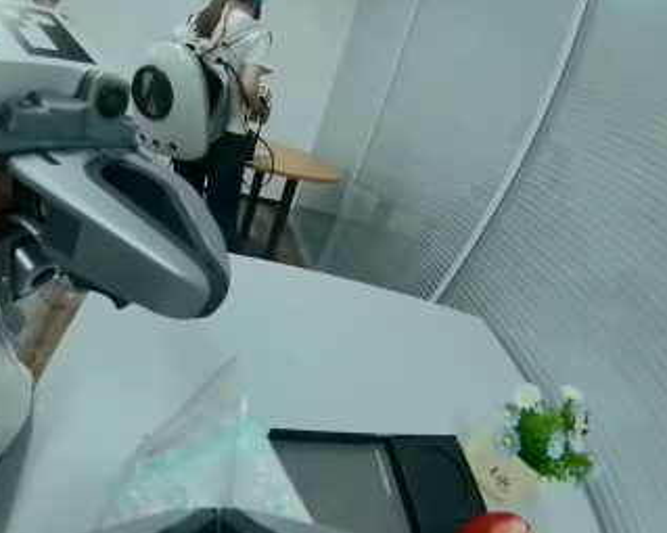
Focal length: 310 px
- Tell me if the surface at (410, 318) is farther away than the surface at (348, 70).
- no
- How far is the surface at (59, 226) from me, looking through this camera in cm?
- 9.1 cm
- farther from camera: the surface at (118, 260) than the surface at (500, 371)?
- no
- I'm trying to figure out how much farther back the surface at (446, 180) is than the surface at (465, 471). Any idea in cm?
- 101.0 cm
